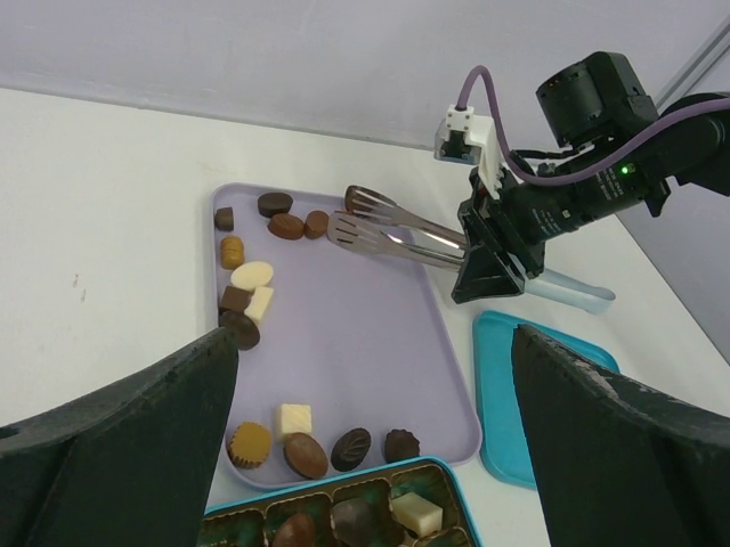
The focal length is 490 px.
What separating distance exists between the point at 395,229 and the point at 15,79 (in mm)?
427

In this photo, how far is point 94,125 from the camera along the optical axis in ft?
1.658

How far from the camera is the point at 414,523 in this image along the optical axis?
33.0cm

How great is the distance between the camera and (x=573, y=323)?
0.586 meters

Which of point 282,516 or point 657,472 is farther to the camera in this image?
point 282,516

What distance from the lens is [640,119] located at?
0.360 metres

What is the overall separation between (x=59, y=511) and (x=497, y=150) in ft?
1.376

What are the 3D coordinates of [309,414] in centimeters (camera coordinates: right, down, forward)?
(-4.1, 10.6, 37.3)

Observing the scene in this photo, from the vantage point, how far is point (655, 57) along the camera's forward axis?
2.431 feet

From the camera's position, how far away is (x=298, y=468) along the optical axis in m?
0.345

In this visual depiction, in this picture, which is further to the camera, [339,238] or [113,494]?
[339,238]

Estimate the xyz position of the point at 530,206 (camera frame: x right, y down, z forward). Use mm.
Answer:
(140, -56, 411)

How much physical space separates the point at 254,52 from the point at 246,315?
1.089ft

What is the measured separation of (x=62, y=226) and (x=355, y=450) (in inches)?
11.99

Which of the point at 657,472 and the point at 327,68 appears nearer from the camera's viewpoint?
the point at 657,472

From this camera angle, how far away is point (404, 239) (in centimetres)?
54.6

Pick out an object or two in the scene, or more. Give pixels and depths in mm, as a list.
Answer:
- lavender tray (368,331): 463 mm

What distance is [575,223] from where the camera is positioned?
406 mm
